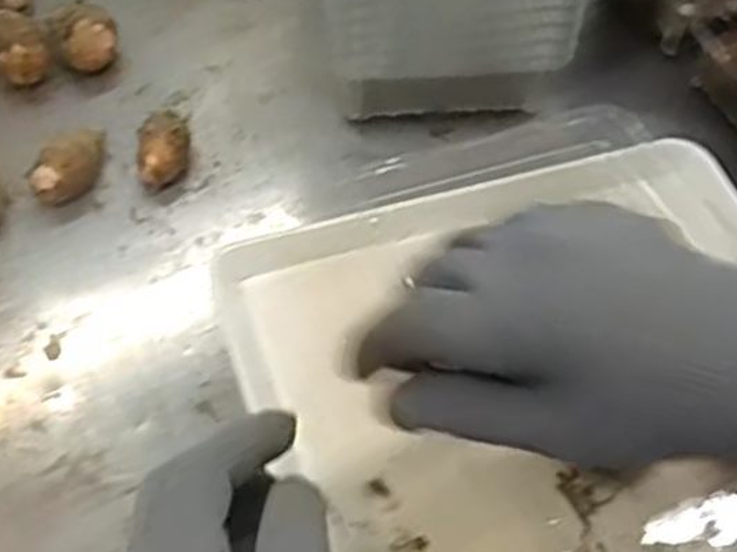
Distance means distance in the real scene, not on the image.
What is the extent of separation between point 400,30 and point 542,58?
0.106m

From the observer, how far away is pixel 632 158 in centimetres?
57.1

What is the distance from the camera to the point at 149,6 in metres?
0.811

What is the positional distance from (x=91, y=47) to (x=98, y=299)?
215 mm

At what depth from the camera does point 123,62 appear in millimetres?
767

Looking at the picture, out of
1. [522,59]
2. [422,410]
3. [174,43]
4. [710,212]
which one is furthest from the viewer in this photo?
[174,43]

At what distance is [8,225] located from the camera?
67.4 cm

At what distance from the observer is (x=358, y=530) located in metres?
0.453

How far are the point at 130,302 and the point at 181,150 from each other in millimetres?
121

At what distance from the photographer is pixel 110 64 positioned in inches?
29.56

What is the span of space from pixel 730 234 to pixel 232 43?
42.8cm

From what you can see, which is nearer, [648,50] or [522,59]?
[522,59]

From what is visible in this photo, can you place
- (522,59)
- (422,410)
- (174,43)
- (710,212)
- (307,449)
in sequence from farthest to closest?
(174,43) > (522,59) > (710,212) > (307,449) > (422,410)

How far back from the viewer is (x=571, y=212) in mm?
336

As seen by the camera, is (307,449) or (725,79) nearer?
(307,449)

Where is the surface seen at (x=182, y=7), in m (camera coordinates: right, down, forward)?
(-0.157, -0.226, 0.811)

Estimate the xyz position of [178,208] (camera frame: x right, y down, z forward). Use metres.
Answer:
(-0.137, -0.049, 0.696)

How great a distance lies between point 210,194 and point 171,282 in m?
0.082

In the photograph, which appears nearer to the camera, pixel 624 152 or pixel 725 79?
pixel 624 152

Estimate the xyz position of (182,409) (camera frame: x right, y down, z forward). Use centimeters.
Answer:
(-11.6, 8.3, 60.4)

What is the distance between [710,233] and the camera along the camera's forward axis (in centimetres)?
53.5

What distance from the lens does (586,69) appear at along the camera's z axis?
89.0cm

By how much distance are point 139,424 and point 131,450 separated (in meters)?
0.018
